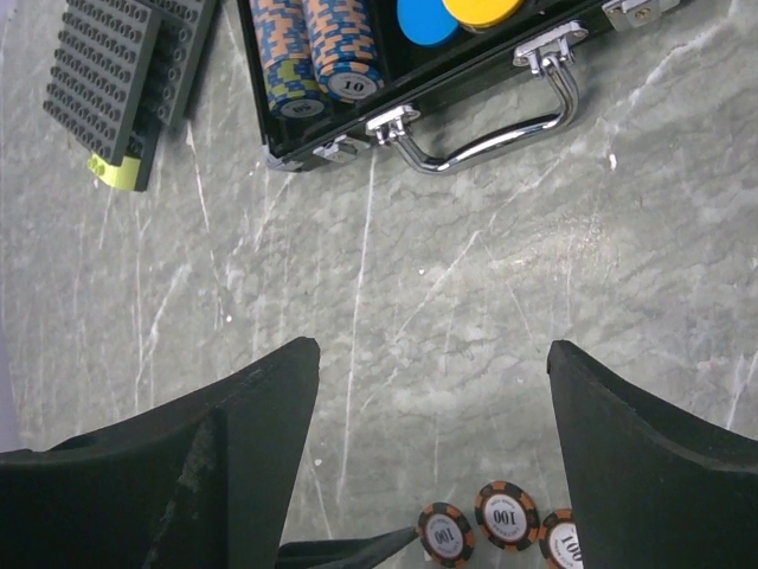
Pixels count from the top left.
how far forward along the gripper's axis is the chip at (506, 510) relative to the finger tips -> ~0.8 centimeters
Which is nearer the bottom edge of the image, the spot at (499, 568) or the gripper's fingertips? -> the spot at (499, 568)
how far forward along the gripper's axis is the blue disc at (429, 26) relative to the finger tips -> ~21.6 centimeters
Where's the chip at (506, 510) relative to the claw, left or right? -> right
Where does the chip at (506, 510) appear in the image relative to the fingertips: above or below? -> below
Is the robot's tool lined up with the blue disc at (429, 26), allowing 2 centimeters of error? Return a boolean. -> true
